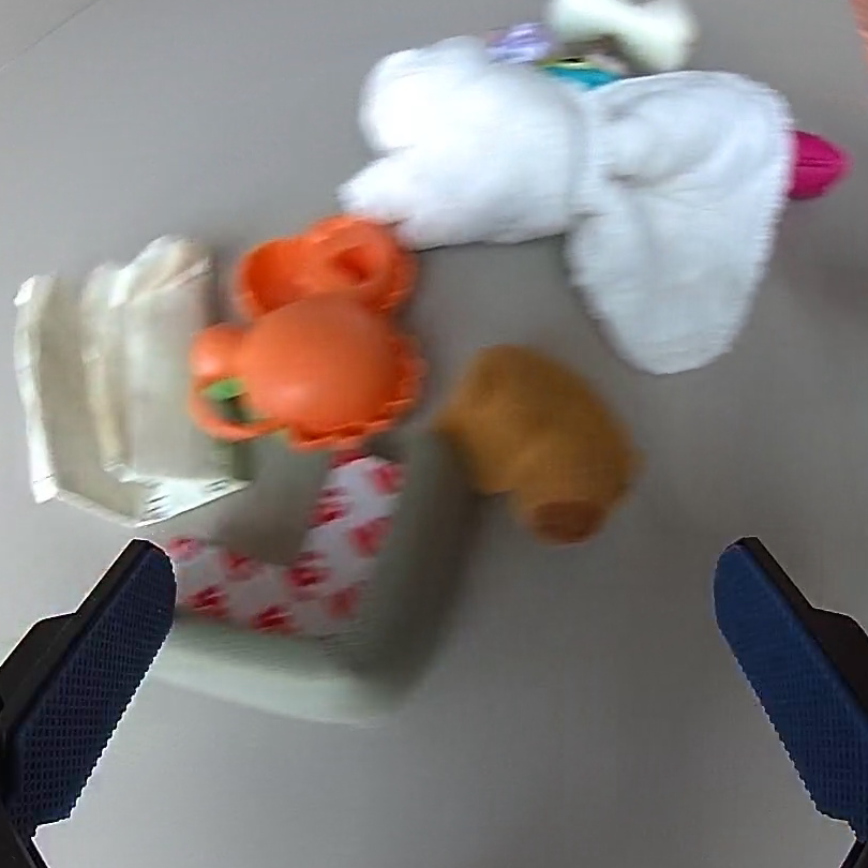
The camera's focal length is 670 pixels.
1. Would moving the red-and-white printed wrapper leftward in the camera view bring it horizontally closer to the brown bear toy at x=542, y=446?
no
2. To decrease the gap between the orange toy at x=317, y=349 and the brown bear toy at x=542, y=446 by moving only the orange toy at x=317, y=349, do I sweep it left or right in the image?
right
